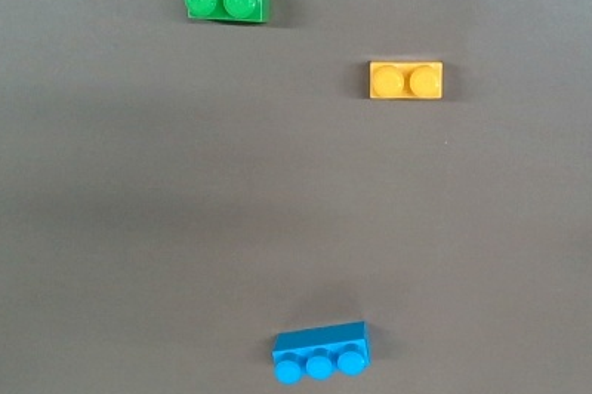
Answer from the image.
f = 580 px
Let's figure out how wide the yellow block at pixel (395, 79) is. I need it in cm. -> 3.2 centimeters
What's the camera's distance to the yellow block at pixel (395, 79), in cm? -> 49.3 centimeters
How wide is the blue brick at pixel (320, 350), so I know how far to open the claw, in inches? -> 2.1 inches
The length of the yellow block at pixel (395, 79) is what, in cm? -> 6.0 centimeters
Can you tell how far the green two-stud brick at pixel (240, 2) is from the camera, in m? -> 0.466 meters
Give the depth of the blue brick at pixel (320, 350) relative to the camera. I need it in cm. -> 57.9 centimeters
